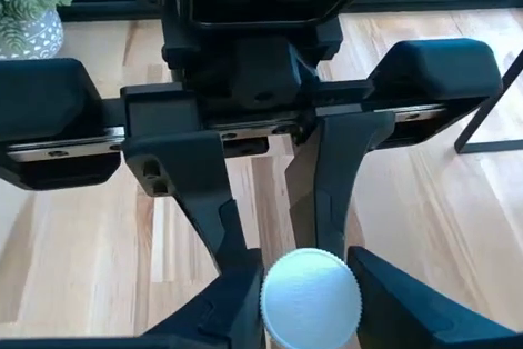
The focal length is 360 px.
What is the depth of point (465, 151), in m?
0.35
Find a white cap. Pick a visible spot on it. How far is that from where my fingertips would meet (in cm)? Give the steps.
Where the fingertips would meet: at (310, 263), depth ≈ 10.9 cm
White cap: at (310, 296), depth ≈ 8.7 cm
Forward = object depth - fingertip depth = 8.7 - 10.9 = -2.2 cm
Right of the fingertips ≈ -0.2 cm
Down from the fingertips ≈ 0.4 cm
Distance = sqrt(forward^2 + right^2 + down^2) = sqrt((-2.2)^2 + (-0.2)^2 + 0.4^2) = 2.2 cm
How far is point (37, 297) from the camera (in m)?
0.27
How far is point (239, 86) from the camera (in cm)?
12.2
